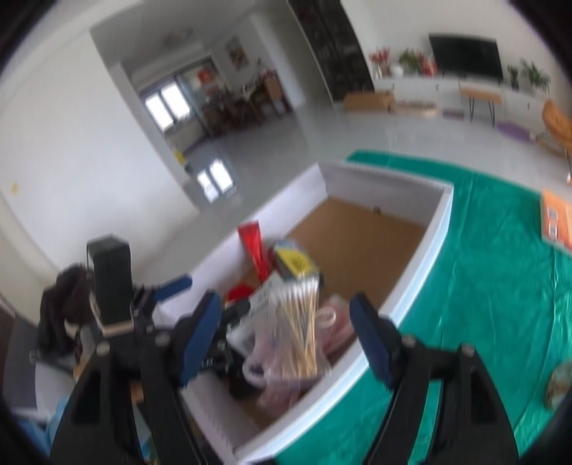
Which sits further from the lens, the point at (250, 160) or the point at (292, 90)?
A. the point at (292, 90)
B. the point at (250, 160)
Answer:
A
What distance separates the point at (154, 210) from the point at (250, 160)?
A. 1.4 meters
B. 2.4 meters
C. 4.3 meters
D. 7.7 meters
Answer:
A
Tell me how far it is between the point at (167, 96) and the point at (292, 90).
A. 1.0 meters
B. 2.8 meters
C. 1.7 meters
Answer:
B
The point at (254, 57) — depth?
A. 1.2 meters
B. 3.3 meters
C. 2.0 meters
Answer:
B
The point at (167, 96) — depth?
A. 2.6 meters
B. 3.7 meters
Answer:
B
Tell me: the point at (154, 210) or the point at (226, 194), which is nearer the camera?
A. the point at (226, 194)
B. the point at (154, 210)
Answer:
B
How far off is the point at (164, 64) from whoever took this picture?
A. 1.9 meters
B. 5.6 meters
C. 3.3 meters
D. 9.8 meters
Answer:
C
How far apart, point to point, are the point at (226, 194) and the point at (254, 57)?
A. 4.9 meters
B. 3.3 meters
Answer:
B
